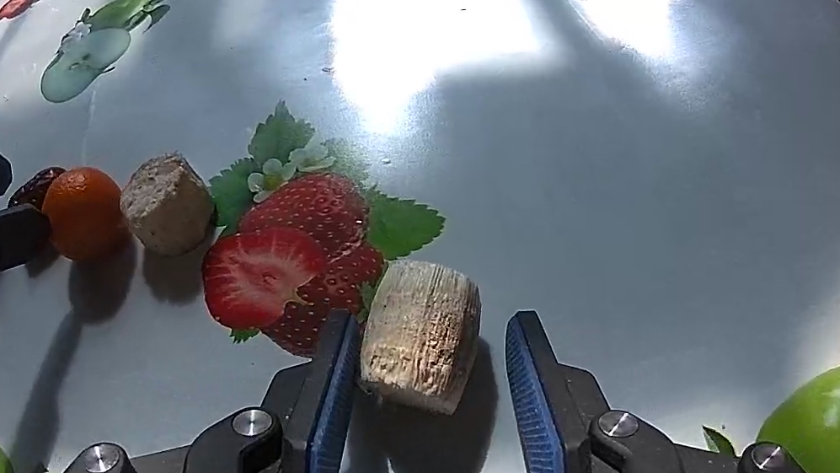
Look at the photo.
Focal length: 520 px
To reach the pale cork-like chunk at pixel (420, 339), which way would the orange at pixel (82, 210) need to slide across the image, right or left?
right
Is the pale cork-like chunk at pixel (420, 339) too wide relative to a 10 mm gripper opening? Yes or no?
yes
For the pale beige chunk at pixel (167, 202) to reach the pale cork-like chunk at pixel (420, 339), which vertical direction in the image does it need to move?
down
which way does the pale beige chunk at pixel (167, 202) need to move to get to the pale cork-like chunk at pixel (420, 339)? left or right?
right
